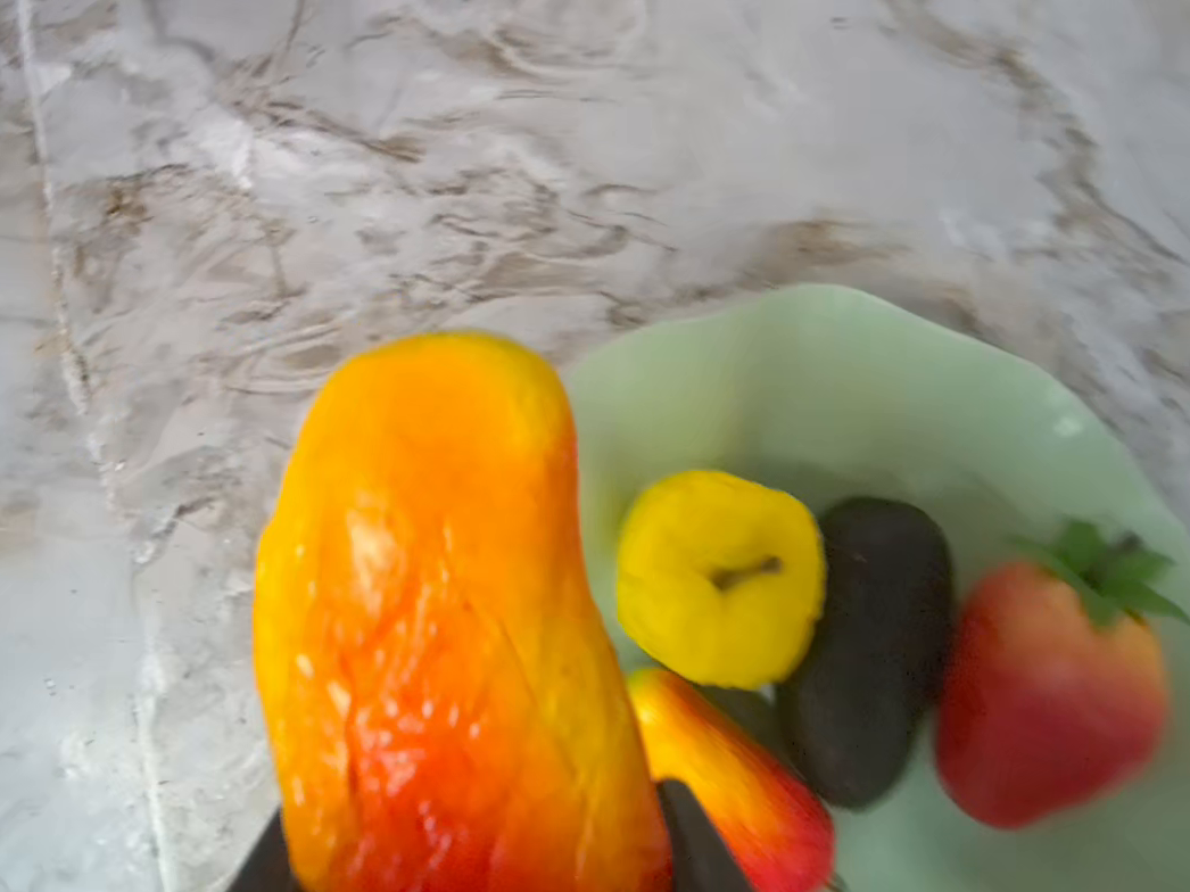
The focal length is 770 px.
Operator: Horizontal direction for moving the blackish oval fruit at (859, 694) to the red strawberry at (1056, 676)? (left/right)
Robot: right
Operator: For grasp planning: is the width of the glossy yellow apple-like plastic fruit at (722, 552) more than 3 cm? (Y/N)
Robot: Y
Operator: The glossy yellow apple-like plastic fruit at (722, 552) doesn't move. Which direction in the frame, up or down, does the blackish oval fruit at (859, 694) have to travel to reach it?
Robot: up
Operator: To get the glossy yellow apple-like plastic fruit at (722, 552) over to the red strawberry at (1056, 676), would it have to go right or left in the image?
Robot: right
